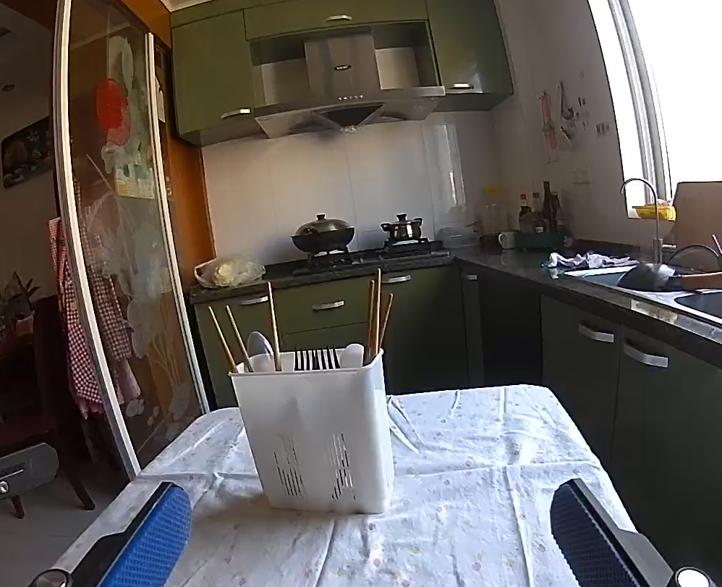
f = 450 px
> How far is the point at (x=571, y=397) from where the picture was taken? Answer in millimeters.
~1027 millimeters.
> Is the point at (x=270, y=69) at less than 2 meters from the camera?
No.
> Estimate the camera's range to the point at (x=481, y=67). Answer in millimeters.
~2077 millimeters.
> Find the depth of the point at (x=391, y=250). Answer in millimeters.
~2272 millimeters.
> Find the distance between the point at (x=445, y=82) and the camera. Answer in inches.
~82.1 inches.
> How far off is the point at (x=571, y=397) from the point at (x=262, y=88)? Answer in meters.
~2.305 meters.
